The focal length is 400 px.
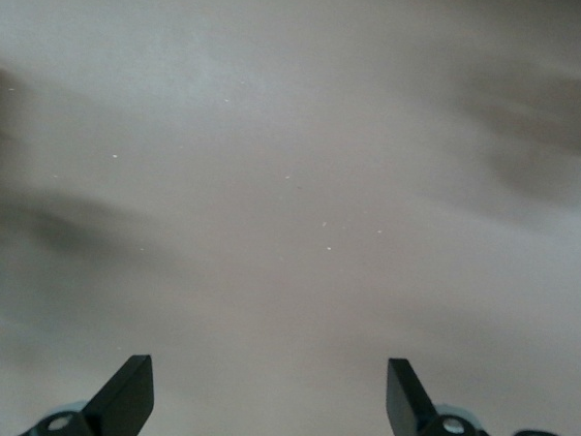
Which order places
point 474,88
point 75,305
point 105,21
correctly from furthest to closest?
1. point 75,305
2. point 105,21
3. point 474,88

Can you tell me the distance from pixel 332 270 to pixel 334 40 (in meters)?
0.33

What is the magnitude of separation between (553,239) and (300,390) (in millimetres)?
439

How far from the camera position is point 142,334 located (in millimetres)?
645

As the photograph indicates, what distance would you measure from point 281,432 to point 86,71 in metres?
0.64

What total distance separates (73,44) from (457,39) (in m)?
0.56

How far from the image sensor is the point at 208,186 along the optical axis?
604mm

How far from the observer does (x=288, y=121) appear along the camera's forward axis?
0.58 metres

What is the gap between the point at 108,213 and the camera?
627 millimetres

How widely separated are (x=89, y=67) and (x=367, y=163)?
1.437ft

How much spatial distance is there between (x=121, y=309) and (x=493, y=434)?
0.61 m

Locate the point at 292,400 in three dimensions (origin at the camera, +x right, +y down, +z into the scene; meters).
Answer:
(0.003, 0.290, 0.630)

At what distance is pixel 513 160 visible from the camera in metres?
0.55

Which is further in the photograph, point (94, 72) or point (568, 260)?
point (94, 72)

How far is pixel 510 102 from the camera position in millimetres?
543

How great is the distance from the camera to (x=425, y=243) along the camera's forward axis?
578mm

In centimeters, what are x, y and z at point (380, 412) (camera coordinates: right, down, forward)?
(14.2, 30.5, 61.6)

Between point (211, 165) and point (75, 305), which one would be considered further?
point (75, 305)

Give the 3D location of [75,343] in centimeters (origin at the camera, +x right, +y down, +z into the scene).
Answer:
(-35.4, 20.7, 66.1)

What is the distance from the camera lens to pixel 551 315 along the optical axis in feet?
1.87

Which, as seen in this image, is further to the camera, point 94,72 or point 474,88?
point 94,72

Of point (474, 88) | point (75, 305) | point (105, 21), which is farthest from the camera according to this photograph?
point (75, 305)

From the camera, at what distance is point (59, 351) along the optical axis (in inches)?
26.23
